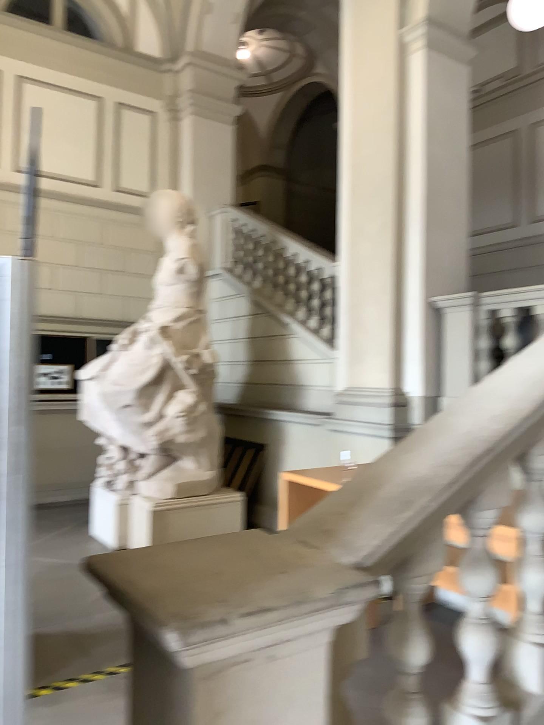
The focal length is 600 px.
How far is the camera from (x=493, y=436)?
4.99ft

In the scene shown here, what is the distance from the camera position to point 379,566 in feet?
4.46

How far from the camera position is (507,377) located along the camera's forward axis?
6.05 ft

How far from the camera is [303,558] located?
49.4 inches

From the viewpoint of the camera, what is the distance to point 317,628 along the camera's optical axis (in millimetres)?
1127

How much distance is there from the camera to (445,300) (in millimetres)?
4820

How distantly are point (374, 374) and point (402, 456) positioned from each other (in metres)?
3.38

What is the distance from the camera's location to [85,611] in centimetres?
398

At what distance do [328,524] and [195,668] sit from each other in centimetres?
49

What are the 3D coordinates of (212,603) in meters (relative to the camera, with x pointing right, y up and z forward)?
(-0.10, -0.42, 1.01)

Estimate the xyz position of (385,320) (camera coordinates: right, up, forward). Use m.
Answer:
(0.94, 0.28, 4.97)

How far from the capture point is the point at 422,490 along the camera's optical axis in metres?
1.42

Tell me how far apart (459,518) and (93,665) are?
2.73 m

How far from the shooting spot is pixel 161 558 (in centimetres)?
125

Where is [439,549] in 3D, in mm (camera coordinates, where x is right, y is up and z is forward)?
(409, -474, 1470)

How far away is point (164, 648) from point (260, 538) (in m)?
0.44
